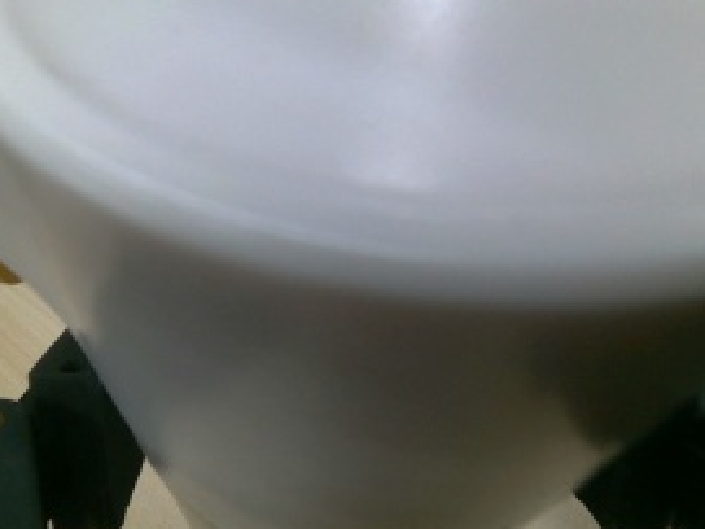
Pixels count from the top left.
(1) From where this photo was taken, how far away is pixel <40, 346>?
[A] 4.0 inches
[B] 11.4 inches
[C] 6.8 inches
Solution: C
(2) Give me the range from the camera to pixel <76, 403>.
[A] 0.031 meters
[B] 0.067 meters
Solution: B
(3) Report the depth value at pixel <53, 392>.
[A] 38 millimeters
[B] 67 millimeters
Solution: B
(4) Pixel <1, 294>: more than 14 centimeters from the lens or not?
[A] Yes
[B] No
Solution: A
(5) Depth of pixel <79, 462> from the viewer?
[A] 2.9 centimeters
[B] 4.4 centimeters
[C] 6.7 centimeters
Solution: C
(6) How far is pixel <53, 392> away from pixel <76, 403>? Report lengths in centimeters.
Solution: 0.3 centimeters
